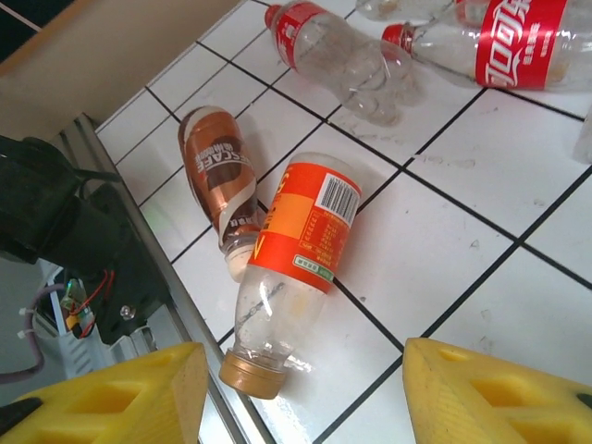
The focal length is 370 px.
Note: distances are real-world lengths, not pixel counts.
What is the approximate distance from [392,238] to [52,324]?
0.35 meters

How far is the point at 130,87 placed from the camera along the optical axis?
0.59 meters

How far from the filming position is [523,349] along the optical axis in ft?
0.66

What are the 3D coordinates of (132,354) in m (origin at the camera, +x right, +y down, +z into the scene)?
(-0.137, 0.108, 0.305)

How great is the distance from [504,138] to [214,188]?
0.733ft

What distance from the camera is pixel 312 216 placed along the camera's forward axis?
0.755ft

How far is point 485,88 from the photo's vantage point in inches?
11.64

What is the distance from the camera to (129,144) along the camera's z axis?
1.547 ft

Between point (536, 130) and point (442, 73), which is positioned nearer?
point (536, 130)

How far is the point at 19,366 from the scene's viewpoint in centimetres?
34.5

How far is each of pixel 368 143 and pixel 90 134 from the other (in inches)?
16.70

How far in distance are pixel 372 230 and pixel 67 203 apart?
24.5 cm

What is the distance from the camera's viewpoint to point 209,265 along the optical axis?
1.053 feet

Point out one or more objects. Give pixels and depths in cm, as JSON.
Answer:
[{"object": "counter", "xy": [462, 260], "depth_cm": 23.8}, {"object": "orange-labelled bottle", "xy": [296, 244], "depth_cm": 22.6}, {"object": "brown bottle", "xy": [217, 177], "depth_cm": 29.4}]

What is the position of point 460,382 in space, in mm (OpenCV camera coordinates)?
(30, 29, 67)

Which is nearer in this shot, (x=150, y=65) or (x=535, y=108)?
(x=535, y=108)

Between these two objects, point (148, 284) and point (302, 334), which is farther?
point (148, 284)

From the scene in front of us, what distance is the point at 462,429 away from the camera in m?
0.06
